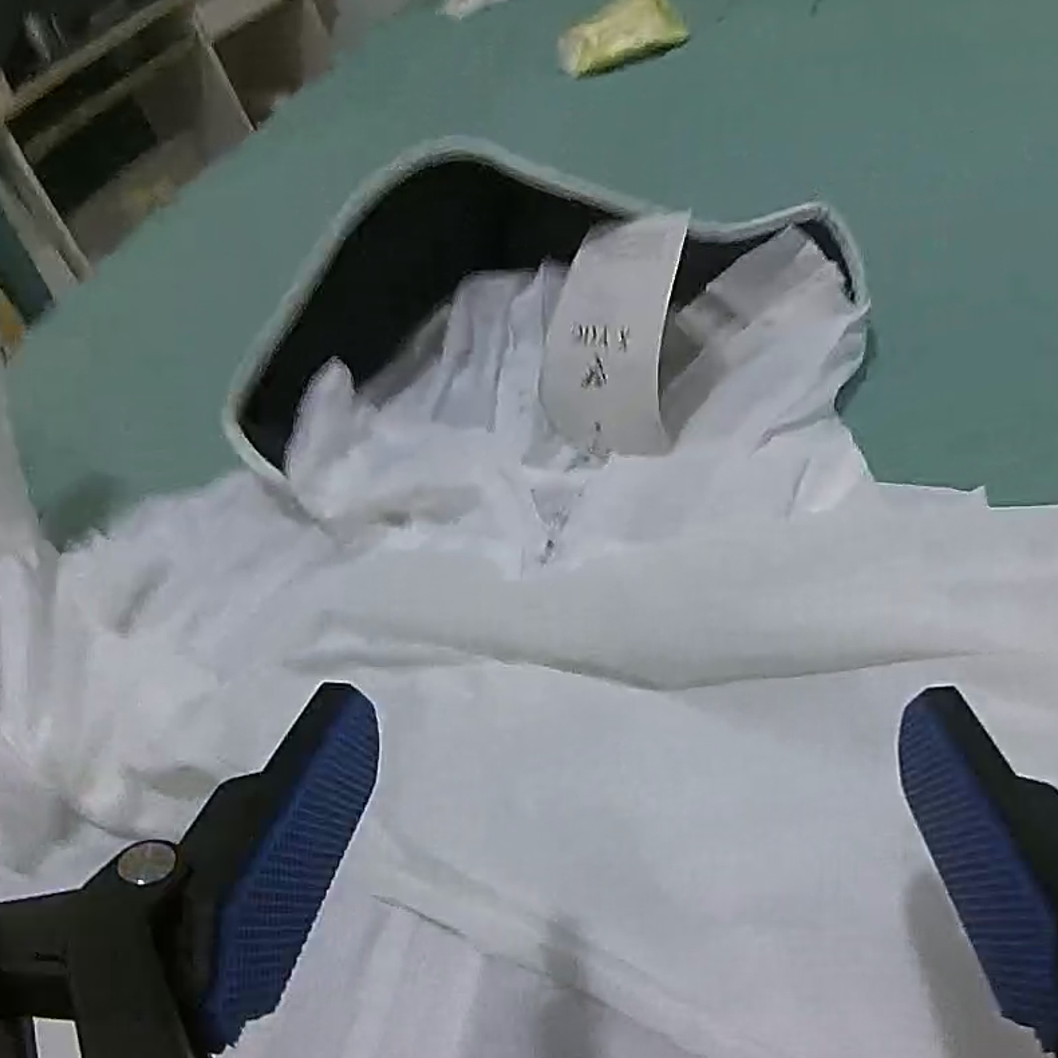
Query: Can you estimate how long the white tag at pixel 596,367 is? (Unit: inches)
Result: 3.1
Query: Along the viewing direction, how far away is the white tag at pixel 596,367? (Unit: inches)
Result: 11.2
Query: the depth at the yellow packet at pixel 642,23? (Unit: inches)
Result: 24.6
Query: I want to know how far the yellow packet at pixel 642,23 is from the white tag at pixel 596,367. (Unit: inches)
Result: 19.2
